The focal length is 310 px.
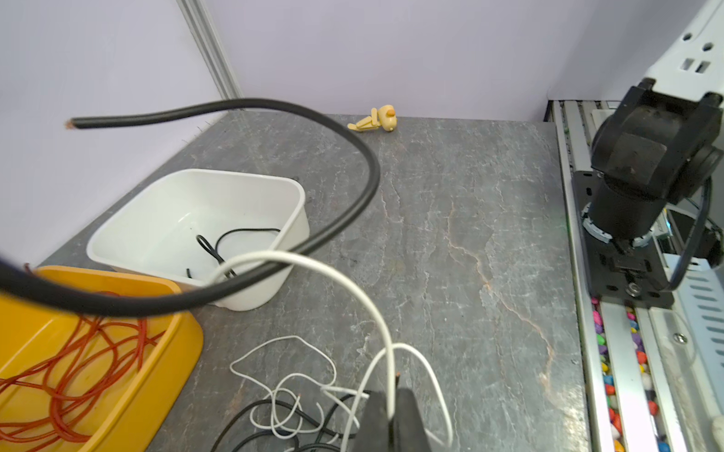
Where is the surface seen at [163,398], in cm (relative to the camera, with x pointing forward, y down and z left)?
(28.2, 14.2, 17.3)

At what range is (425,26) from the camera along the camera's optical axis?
557 mm

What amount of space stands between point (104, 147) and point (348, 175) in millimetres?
443

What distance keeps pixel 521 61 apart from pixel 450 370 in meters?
0.521

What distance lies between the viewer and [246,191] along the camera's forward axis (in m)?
0.449

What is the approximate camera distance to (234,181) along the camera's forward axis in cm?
44.5

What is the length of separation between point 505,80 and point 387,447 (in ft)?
2.106

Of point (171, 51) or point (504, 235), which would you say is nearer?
point (504, 235)

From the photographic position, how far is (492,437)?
0.235 metres

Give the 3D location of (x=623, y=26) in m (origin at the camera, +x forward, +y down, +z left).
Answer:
(0.464, -0.294, -0.412)

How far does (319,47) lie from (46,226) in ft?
1.791

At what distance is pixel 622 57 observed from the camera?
48.9 centimetres

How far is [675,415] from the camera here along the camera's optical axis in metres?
0.223

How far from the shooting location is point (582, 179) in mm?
404

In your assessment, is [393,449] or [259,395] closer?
[393,449]

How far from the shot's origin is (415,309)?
324 millimetres

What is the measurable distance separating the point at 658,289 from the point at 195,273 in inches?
20.41

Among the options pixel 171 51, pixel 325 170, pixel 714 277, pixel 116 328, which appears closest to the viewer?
pixel 714 277

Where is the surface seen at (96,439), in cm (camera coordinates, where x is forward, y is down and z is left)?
(22.7, 14.0, 18.4)

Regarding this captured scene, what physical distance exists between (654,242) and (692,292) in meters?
0.061

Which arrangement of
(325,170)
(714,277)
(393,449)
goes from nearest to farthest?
(393,449), (714,277), (325,170)

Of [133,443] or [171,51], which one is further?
[171,51]

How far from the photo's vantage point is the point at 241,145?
64.0 cm
